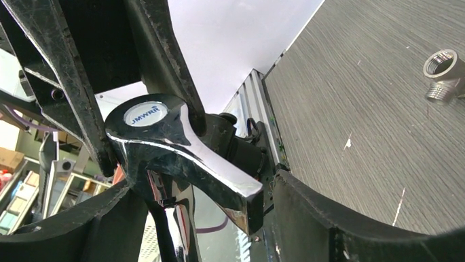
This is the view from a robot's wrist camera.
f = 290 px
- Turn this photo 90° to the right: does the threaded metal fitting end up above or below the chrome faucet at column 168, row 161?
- below
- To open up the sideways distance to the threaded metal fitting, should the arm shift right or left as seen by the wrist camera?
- left
